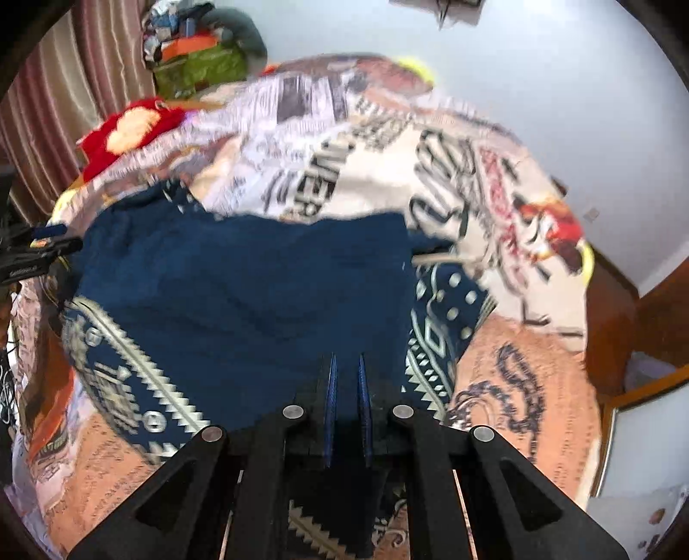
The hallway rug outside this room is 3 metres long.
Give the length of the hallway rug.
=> The hallway rug is 3 metres long.
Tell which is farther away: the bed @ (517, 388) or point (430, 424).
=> the bed @ (517, 388)
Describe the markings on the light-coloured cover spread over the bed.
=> It is printed with lettering in various styles along with colourful pictures.
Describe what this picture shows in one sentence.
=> A black two-fingered gripper reaches over a bed with a printed cover, where a dark blue cloth with pale patterned borders is lying.
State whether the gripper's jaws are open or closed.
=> The gripper's jaws are slightly open, with a gap between them.
